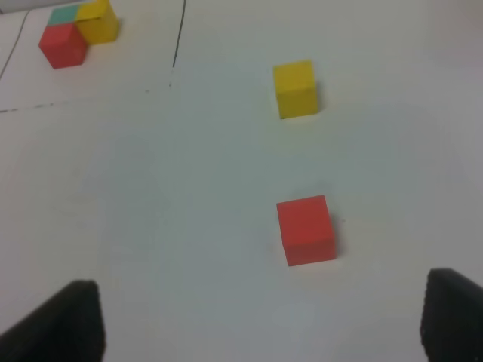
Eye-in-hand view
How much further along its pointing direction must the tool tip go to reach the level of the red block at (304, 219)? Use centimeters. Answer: That'd be 23.0 cm.
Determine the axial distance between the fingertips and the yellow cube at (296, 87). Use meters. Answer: About 0.356 m.
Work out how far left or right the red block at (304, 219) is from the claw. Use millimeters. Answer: From here, 54 mm right.
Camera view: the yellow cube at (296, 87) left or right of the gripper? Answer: Right, as far as I can tell.
